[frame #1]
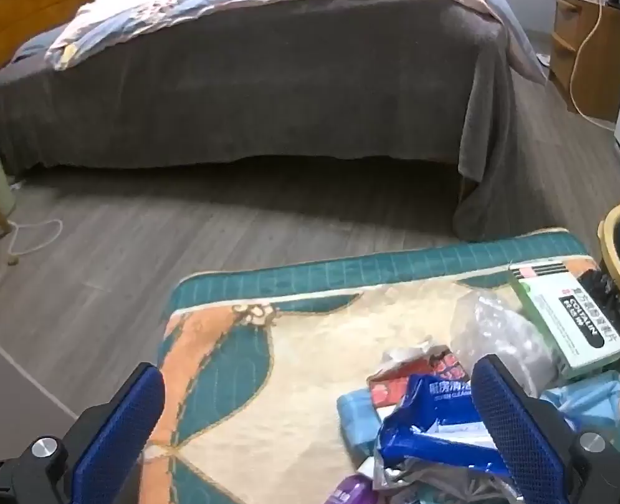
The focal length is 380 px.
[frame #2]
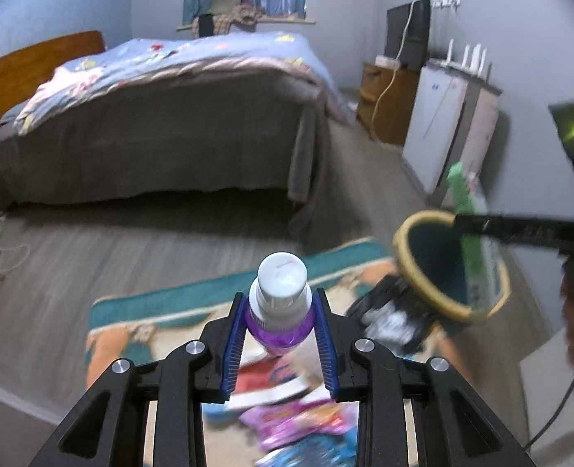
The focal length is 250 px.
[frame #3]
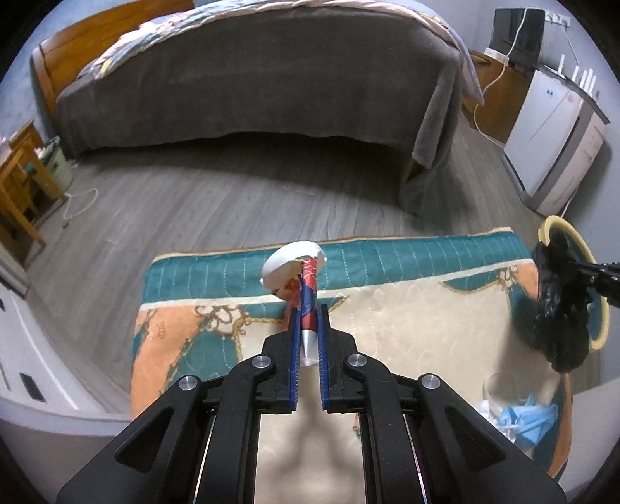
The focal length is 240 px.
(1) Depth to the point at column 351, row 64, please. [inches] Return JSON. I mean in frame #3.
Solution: {"estimate_in": 15}
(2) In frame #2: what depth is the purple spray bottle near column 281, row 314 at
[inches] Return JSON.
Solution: {"estimate_in": 4}
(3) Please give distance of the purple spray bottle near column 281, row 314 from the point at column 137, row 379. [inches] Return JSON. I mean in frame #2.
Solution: {"estimate_in": 2}
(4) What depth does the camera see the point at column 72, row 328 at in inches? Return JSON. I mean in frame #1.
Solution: {"estimate_in": 28}
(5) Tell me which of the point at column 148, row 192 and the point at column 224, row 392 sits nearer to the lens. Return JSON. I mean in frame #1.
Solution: {"estimate": "point at column 224, row 392"}
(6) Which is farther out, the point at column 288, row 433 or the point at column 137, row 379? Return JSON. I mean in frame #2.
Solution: {"estimate": "point at column 288, row 433"}
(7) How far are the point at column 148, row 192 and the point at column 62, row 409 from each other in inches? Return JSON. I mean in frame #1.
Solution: {"estimate_in": 36}
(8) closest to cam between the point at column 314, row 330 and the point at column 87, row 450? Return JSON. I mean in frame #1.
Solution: {"estimate": "point at column 87, row 450"}
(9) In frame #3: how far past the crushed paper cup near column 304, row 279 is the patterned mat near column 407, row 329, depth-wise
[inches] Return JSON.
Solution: {"estimate_in": 3}
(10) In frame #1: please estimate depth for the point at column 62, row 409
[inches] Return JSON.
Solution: {"estimate_in": 10}
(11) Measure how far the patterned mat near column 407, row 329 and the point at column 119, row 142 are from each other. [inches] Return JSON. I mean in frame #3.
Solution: {"estimate_in": 48}
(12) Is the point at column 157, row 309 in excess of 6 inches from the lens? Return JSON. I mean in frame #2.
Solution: {"estimate": true}
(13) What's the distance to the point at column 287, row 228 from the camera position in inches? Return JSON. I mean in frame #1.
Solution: {"estimate_in": 34}
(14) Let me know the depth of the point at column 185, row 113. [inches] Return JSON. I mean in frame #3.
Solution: {"estimate_in": 23}
